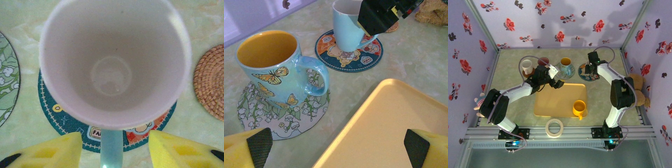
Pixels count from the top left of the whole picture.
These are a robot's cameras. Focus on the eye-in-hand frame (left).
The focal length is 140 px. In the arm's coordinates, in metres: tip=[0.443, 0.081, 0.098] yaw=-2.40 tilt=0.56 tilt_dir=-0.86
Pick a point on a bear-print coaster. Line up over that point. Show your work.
Bear-print coaster: pixel (59, 121)
Spot straight below the gripper: (115, 137)
Gap right in the image ~ -0.068 m
Gap up in the image ~ 0.001 m
Image right, in the arm's axes = (cos(yaw), sin(yaw)) = (cos(-2.40), sin(-2.40)) = (-0.737, -0.675)
Image up, in the arm's axes = (-sin(yaw), cos(yaw)) = (0.675, -0.737)
Move = gap right * image right + gap up * image up = -0.068 * (-0.737, -0.675) + 0.001 * (0.675, -0.737) = (0.051, 0.045) m
New position = tip + move = (0.443, 0.081) + (0.051, 0.045) = (0.494, 0.126) m
Distance to move = sqrt(0.051**2 + 0.045**2) = 0.068 m
Lined up already (within 0.02 m)? 0.068 >= 0.02, so no
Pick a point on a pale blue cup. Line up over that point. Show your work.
Pale blue cup: pixel (112, 70)
Spot straight below the gripper: (115, 137)
Gap right in the image ~ -0.001 m
Gap up in the image ~ 0.062 m
Image right, in the arm's axes = (cos(yaw), sin(yaw)) = (cos(-2.40), sin(-2.40)) = (-0.737, -0.675)
Image up, in the arm's axes = (-sin(yaw), cos(yaw)) = (0.675, -0.737)
Move = gap right * image right + gap up * image up = -0.001 * (-0.737, -0.675) + 0.062 * (0.675, -0.737) = (0.043, -0.045) m
New position = tip + move = (0.443, 0.081) + (0.043, -0.045) = (0.486, 0.036) m
Distance to move = sqrt(0.043**2 + (-0.045)**2) = 0.062 m
Lined up already (within 0.02 m)? 0.062 >= 0.02, so no
